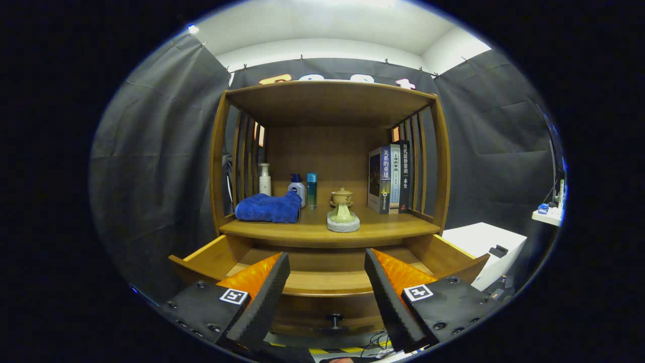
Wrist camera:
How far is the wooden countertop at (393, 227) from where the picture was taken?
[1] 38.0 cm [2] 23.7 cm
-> [1] 38.0 cm
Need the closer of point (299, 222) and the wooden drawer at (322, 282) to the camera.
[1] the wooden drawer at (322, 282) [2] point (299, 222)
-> [1] the wooden drawer at (322, 282)
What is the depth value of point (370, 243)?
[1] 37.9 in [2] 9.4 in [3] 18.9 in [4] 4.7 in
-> [3] 18.9 in
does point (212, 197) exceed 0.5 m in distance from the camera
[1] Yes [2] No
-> [2] No
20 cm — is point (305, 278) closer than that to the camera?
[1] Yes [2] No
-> [2] No
